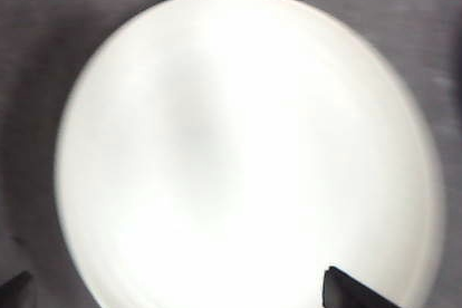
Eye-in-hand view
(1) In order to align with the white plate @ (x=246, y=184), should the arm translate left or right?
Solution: Pretty sure it's right.
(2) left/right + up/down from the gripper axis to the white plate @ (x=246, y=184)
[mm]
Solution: Shift 35 mm right and 41 mm down.
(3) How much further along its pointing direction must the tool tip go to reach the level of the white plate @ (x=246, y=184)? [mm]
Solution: Roughly 158 mm ahead of the tips.
